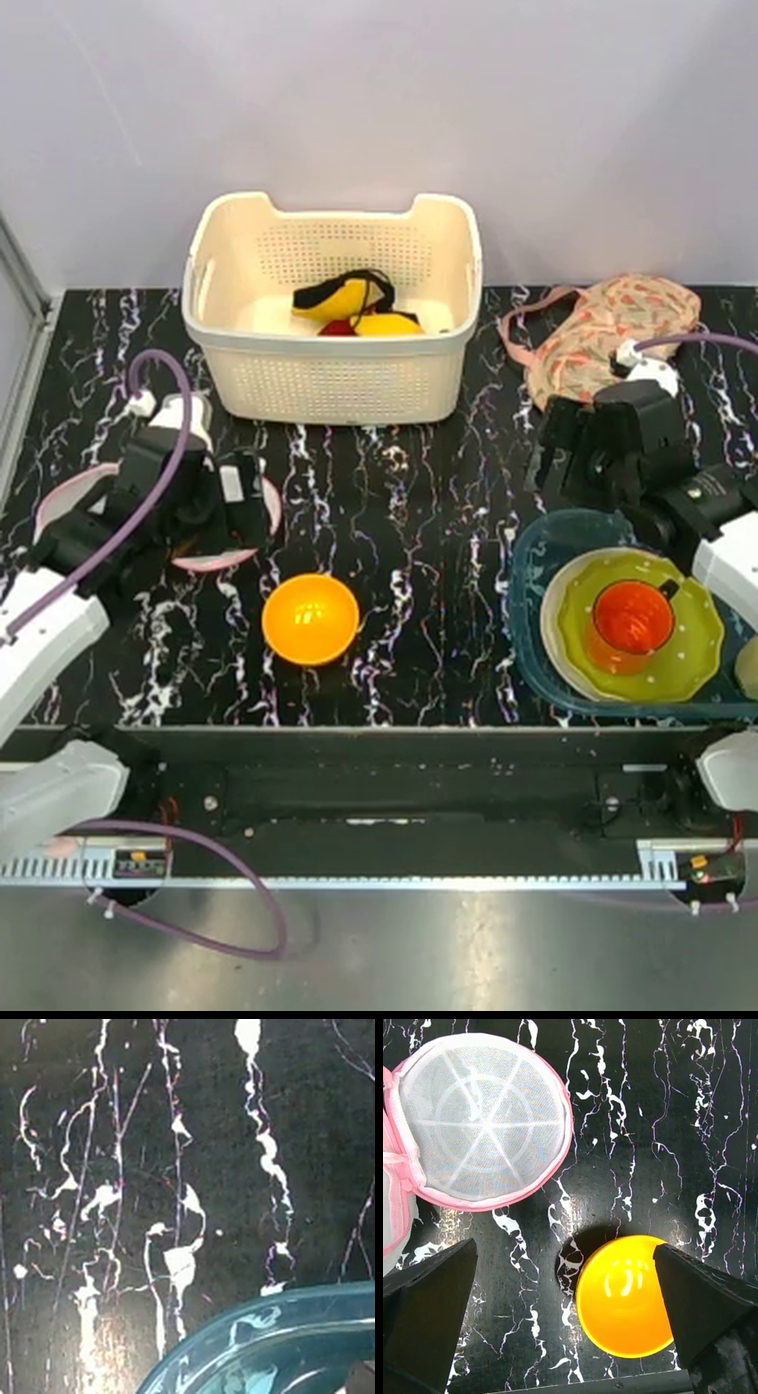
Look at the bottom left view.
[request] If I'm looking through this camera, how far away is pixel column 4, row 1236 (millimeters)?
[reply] It's about 348 mm away.
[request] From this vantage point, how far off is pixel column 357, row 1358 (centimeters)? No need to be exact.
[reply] Depth: 30 cm.
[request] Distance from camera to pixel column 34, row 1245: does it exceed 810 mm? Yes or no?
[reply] no
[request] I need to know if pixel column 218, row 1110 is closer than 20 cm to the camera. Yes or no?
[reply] no
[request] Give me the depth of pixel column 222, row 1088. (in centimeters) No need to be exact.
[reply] Looks like 33 cm.
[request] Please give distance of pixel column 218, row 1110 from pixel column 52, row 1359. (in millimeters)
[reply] I get 139 mm.
